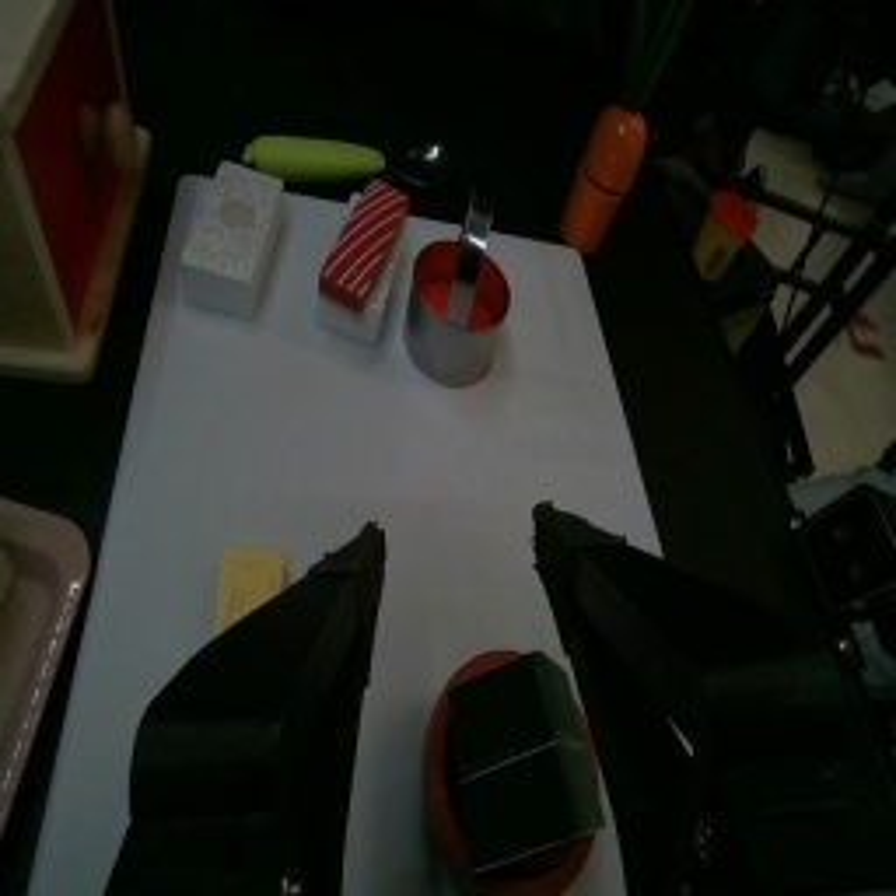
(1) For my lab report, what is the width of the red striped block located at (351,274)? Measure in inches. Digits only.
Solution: 1.1
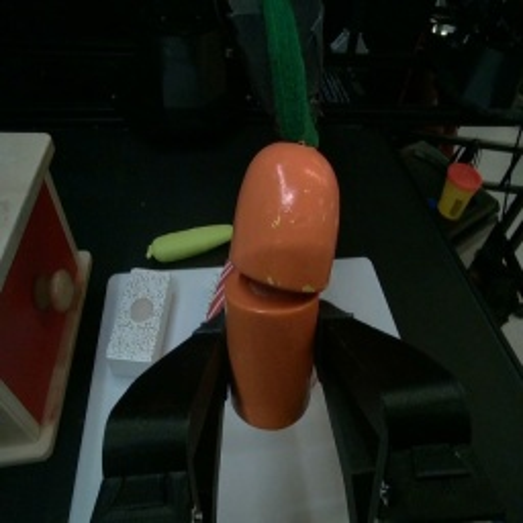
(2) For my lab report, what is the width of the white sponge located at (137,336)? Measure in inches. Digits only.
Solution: 1.5
